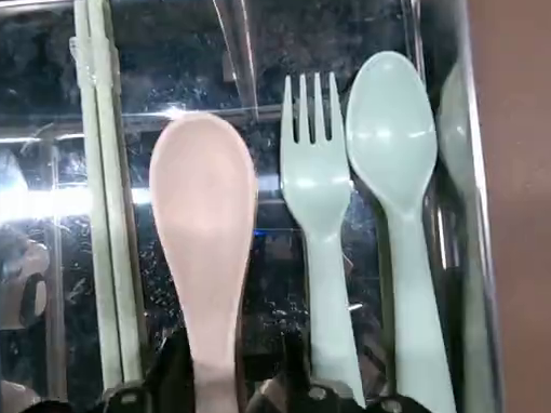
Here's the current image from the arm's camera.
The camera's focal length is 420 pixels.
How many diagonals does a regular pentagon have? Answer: A regular pentagon has five diagonals.
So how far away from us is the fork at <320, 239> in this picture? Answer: about 15.7 cm
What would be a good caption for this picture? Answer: Pastel eating utensils lined up in a shiny container, seen from above a gripper.
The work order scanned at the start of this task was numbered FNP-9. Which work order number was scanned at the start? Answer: FNP-9
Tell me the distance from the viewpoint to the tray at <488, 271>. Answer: about 14.4 cm
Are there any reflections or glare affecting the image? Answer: Yes, bright glare, mostly on the left
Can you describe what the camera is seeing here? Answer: Pastel utensils lie side by side in a shiny, clear-looking container over a dark surface. There is a pair of pale green chopsticks, a pink utensil with a rounded end, and a mint green fork and spoon. Dark gripper parts show along the bottom edge, and a brown surface is visible on the right.
